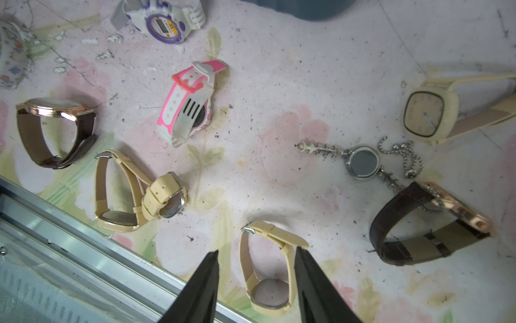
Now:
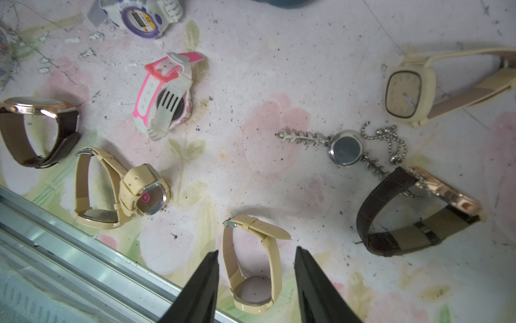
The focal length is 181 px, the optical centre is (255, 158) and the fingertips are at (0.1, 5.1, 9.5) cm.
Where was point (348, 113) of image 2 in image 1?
[367, 127]
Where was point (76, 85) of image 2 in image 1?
[93, 86]
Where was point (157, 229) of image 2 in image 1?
[173, 231]
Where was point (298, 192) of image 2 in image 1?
[314, 201]
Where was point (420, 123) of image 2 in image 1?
[438, 142]
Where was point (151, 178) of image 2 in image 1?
[176, 186]
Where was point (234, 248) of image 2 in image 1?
[249, 252]
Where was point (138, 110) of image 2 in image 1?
[162, 118]
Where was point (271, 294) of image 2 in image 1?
[288, 298]
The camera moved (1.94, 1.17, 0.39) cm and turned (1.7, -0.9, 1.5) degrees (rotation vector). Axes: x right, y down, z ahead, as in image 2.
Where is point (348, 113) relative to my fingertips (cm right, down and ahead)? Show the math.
Same point in image 1: (367, 127)
Lens distortion: small
Without the rotation = (367, 127) rotated by (-1.7, 0.9, -1.5) degrees = (370, 129)
Disparity in x = 370 − 348 = 22 px
Pixels from centre = 370 − 255 = 115 px
Depth = (focal length × move right − pixels from centre × move ahead) / disparity = (181 × 1.94 − 115 × 0.39) / 22 = (351.14 − 44.85) / 22 = 306.29 / 22 = 13.9 cm
Right of the camera ≈ 7.2 cm
Down from the camera ≈ -3.2 cm
Offset = (right, down, depth) − fingertips = (7.2, -3.2, 13.9) − (0.1, 5.1, 9.5) = (7.1, -8.3, 4.4) cm
If I closed now, would that point be between the fingertips? no
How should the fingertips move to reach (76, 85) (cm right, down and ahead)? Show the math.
Same point in image 1: (93, 86)
Lens distortion: small
Without the rotation = (93, 86) rotated by (-1.7, 0.9, -1.5) degrees = (98, 97)
Disparity in x = 98 − 76 = 22 px
Pixels from centre = 98 − 255 = -157 px
Depth = (focal length × move right − pixels from centre × move ahead) / disparity = (181 × 1.94 − (-157) × 0.39) / 22 = (351.14 − (-61.23)) / 22 = 412.37 / 22 = 18.7 cm
Right of the camera ≈ -18.5 cm
Down from the camera ≈ -7.0 cm
Offset = (right, down, depth) − fingertips = (-18.5, -7.0, 18.7) − (0.1, 5.1, 9.5) = (-18.6, -12.1, 9.2) cm
If I closed now, would that point be between the fingertips? no
